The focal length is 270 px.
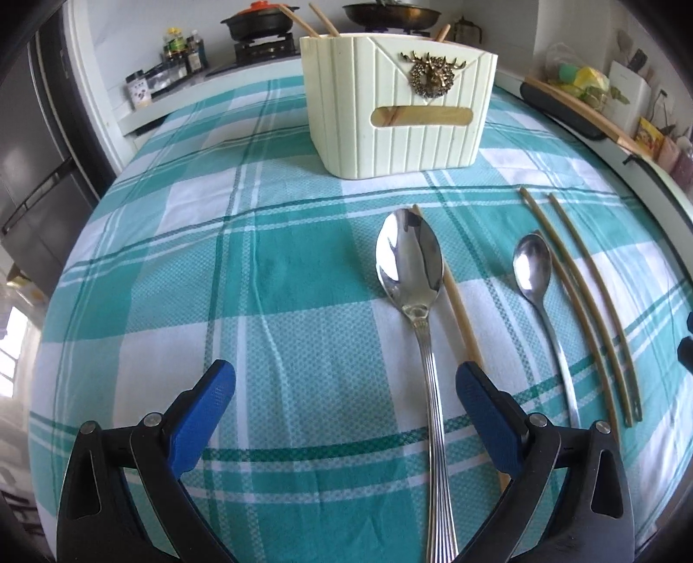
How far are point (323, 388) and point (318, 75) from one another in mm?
216

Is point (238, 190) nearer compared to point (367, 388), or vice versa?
point (367, 388)

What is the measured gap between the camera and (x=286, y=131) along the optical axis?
0.294m

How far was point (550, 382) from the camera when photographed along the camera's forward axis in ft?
0.377

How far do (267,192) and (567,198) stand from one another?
0.321 meters

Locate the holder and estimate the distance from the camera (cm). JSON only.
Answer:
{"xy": [399, 104], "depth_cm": 16.7}

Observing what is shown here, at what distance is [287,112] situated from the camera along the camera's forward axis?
13.36 inches

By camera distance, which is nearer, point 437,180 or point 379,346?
point 379,346

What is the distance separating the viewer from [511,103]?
0.416m

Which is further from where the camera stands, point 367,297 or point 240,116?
point 240,116

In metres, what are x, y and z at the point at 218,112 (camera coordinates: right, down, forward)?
(-0.245, -0.339, 0.396)

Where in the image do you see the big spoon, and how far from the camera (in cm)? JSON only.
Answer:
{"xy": [412, 269], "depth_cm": 14.8}

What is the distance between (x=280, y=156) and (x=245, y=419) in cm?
24.6

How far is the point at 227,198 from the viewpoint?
21.8 cm

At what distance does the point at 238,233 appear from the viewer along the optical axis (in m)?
0.190

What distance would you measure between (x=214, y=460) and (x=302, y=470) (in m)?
0.047

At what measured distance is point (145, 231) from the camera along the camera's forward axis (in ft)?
0.671

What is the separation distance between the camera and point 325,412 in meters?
0.119

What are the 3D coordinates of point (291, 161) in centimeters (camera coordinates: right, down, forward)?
(-5.3, -12.6, 24.5)
